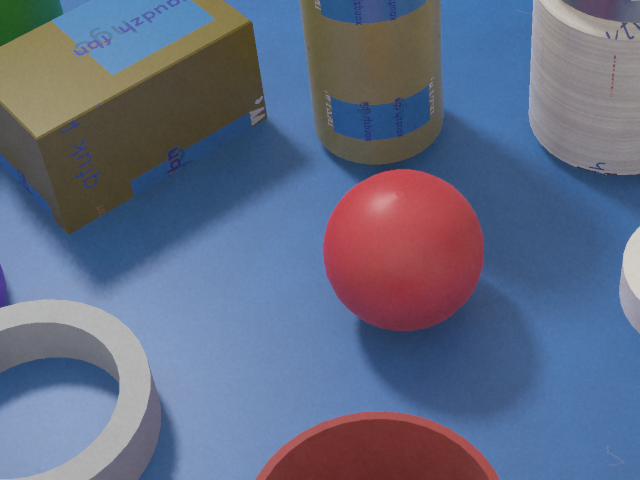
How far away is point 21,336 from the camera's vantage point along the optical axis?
0.552 metres

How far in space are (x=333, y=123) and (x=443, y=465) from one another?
22.2 centimetres

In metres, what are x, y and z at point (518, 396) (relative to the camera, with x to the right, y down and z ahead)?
(0.080, 0.063, 0.530)

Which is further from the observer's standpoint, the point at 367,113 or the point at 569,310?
the point at 367,113

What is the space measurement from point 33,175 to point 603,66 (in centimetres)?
26.1

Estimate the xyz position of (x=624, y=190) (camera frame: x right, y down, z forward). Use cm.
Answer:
(14.0, -2.3, 60.1)

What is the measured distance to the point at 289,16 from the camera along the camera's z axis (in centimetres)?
71.0

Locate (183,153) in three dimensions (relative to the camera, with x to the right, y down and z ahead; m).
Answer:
(-0.066, -0.042, 0.630)

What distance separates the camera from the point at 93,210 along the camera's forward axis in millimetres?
613

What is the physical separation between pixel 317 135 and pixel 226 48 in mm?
62

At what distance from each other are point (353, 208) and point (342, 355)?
67 mm

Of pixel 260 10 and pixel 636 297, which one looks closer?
pixel 636 297

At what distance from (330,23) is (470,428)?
7.15 inches

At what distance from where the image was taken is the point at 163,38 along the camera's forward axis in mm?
606

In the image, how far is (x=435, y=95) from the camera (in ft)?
1.993

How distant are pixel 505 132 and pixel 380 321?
0.149 meters

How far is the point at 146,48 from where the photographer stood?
0.603 metres

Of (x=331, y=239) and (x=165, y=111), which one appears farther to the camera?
(x=165, y=111)

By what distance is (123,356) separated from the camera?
0.530 metres

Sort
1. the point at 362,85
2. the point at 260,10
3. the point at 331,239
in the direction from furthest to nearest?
the point at 260,10
the point at 362,85
the point at 331,239

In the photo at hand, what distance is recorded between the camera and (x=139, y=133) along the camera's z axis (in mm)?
604

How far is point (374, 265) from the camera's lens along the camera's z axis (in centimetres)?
51.3

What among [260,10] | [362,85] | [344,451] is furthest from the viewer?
[260,10]
